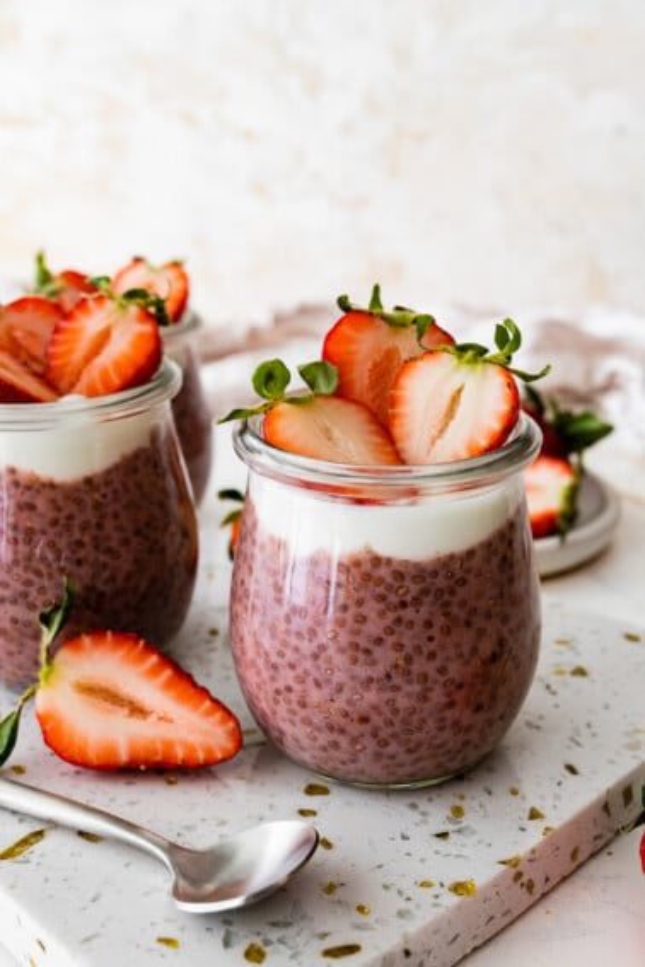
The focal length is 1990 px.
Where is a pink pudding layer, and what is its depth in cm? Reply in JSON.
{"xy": [384, 654], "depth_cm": 45.6}
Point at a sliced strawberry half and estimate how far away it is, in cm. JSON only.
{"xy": [130, 708], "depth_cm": 48.7}
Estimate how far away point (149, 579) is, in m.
0.52
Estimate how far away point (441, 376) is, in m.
0.45
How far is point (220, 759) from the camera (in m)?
0.48
